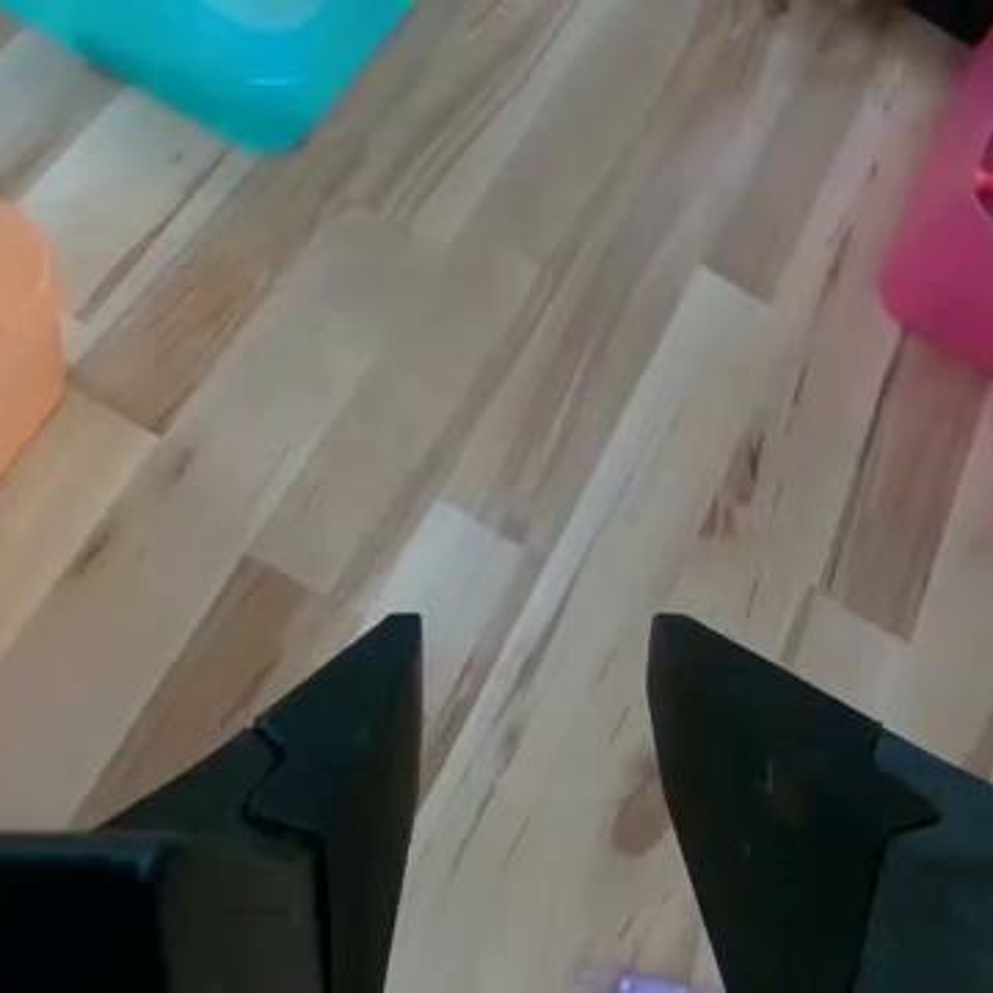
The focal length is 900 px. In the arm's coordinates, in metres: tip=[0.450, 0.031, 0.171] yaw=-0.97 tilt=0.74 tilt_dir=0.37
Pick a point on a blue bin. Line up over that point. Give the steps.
Blue bin: at (252, 64)
Spot straight below the gripper: (390, 772)
Gap right in the image ≈ -0.059 m
Gap up in the image ≈ 0.227 m
Image right, in the arm's axes = (cos(yaw), sin(yaw)) = (cos(-0.97), sin(-0.97)) = (0.565, -0.825)
Image up, in the arm's axes = (-sin(yaw), cos(yaw)) = (0.825, 0.565)
Move = gap right * image right + gap up * image up = -0.059 * (0.565, -0.825) + 0.227 * (0.825, 0.565) = (0.154, 0.177) m
Goal = tip + move = (0.450, 0.031) + (0.154, 0.177) = (0.604, 0.208) m
Distance to move = sqrt(0.154^2 + 0.177^2) = 0.235 m
Lined up before moving (within 0.02 m)? 0.235 >= 0.02, so no
